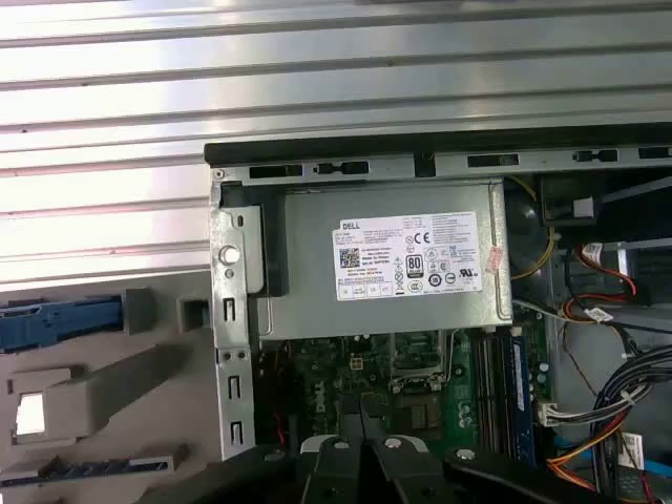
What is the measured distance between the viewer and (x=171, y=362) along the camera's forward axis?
0.365 metres

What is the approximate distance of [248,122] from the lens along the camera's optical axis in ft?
1.256

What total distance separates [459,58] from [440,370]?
287 mm

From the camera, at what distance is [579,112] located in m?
0.390

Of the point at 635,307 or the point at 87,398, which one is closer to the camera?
the point at 87,398

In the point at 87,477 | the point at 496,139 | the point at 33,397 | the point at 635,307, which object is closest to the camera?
the point at 496,139

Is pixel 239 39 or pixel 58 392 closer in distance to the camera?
pixel 58 392

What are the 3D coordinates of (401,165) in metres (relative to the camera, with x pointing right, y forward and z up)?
(0.035, 0.213, 0.047)

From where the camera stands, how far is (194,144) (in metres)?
0.381

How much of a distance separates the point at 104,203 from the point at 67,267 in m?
0.067

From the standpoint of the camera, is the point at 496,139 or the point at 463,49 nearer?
the point at 496,139

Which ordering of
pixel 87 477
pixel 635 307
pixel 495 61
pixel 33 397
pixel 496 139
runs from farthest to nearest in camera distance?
pixel 495 61 → pixel 33 397 → pixel 87 477 → pixel 635 307 → pixel 496 139

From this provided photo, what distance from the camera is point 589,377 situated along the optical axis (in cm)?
37.9

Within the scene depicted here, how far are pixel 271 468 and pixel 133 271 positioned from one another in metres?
0.323

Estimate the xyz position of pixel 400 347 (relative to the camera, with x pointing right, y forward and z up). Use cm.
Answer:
(5.8, 35.8, -7.7)

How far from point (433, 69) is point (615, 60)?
0.581 feet

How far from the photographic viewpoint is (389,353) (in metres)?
0.357

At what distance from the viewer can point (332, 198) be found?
0.220m

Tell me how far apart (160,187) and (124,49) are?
0.441ft

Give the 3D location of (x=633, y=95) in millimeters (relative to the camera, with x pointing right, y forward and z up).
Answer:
(286, 393, 154)

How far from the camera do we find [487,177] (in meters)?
0.222

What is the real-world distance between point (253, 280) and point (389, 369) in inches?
7.58

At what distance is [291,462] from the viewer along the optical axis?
10.5cm
